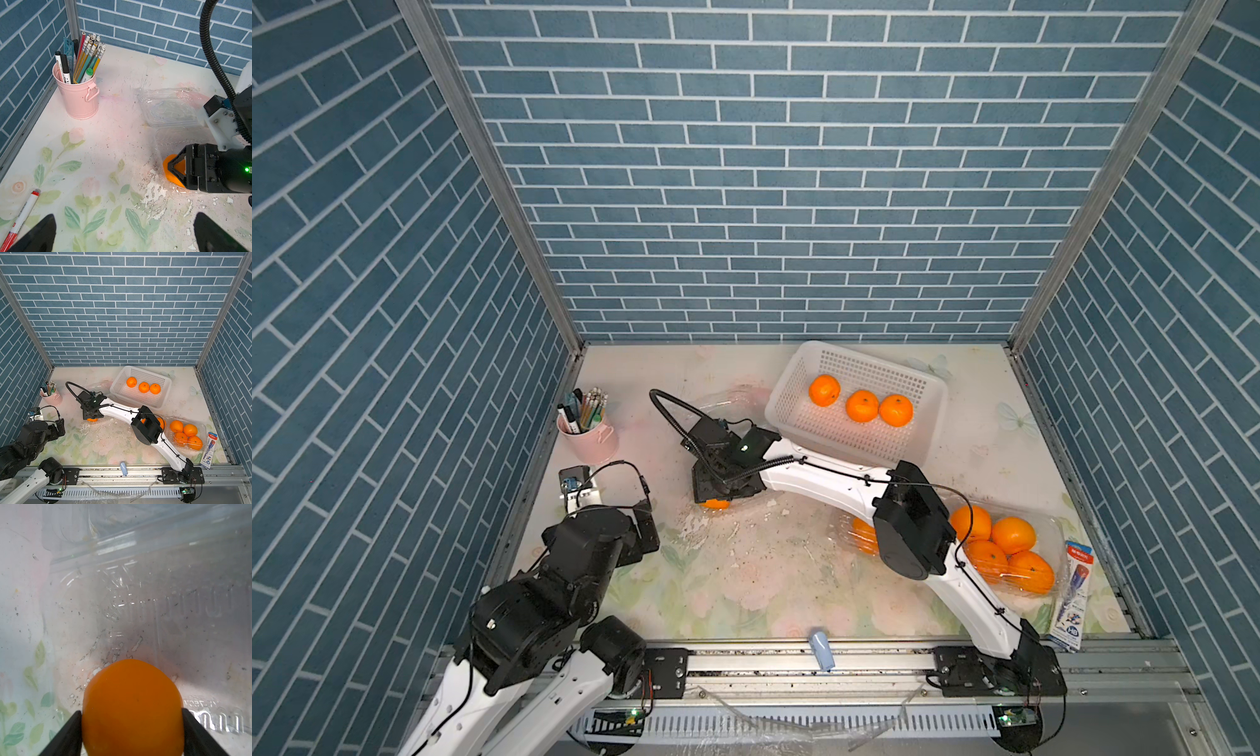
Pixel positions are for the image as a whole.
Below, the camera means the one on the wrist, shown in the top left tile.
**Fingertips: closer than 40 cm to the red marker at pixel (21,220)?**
Yes.

